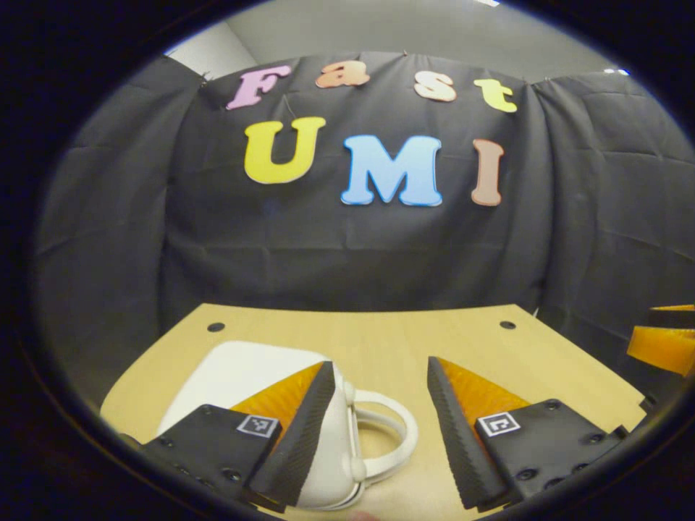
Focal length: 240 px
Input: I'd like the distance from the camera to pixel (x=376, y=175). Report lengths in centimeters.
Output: 81.9 centimeters or so.
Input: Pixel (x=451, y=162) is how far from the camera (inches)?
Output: Around 31.2 inches.
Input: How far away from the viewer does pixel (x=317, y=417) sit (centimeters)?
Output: Roughly 8.8 centimeters from the viewpoint.
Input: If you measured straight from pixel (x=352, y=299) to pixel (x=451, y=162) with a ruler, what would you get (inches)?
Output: Looks like 29.6 inches.
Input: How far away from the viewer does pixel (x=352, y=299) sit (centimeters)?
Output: 90.7 centimeters from the camera.
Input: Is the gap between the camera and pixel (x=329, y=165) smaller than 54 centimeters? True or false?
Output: False
